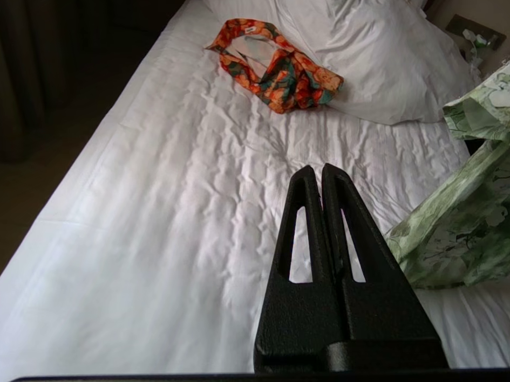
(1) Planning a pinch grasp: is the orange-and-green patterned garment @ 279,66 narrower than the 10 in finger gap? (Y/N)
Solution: Y
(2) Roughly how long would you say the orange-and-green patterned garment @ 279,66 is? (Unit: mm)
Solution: Roughly 430 mm at its longest.
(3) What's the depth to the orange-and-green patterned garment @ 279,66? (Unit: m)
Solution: 1.048 m, roughly.
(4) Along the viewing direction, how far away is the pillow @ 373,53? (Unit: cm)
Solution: Estimated at 110.2 cm.
